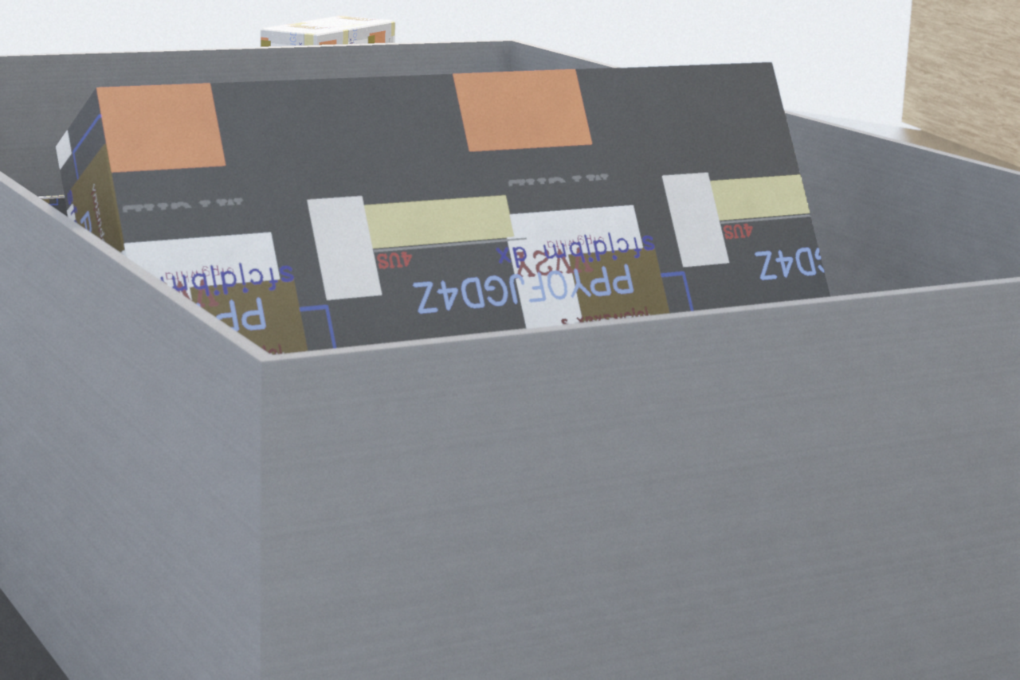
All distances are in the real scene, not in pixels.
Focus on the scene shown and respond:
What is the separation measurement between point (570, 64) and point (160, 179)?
45.6 centimetres

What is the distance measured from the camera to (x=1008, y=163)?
5.503 m

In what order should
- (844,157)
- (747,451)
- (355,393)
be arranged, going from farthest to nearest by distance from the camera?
1. (844,157)
2. (747,451)
3. (355,393)

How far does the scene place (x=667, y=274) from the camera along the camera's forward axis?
84.5 centimetres

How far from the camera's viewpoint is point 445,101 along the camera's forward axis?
2.696ft

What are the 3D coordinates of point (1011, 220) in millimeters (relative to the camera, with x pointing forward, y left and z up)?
(863, -210, 50)

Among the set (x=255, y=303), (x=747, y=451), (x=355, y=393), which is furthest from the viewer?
(x=255, y=303)

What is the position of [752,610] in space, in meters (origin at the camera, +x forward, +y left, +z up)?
(0.649, -0.076, -0.085)

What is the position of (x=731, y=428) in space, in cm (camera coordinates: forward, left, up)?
(62.7, -6.7, -2.7)

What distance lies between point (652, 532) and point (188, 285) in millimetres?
221

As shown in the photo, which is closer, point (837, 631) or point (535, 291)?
point (837, 631)

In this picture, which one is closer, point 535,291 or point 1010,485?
point 1010,485

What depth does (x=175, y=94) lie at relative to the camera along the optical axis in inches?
30.38

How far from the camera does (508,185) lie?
0.824 metres

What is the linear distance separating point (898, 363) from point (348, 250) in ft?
0.759

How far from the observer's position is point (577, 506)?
1.990ft

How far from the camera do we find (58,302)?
0.714m

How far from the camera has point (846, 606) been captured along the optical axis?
667 millimetres

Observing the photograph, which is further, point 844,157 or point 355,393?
point 844,157

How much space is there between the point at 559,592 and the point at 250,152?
249mm

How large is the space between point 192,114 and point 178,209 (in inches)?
1.52

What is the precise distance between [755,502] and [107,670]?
0.232 metres

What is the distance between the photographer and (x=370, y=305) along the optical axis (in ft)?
2.569
